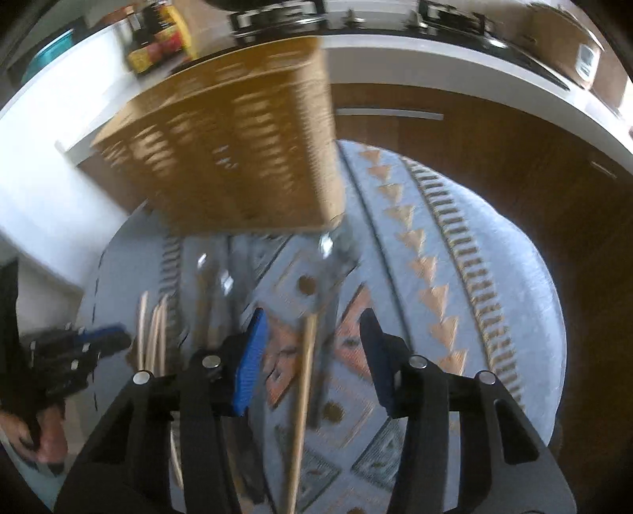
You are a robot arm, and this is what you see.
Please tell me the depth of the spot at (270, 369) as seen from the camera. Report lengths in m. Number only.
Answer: 0.172
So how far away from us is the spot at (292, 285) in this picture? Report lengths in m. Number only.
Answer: 0.199
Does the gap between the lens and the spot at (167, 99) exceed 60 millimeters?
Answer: yes
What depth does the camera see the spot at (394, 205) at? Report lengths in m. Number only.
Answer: 0.216
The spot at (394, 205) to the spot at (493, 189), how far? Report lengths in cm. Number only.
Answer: 31.5
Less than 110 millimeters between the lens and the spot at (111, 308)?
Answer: no
